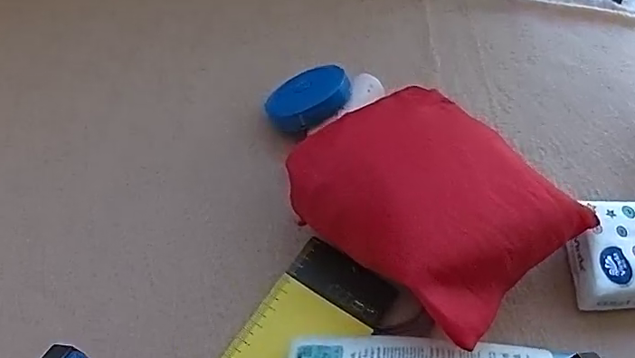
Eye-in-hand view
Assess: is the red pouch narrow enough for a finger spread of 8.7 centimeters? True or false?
False.
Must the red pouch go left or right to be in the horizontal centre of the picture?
Left.
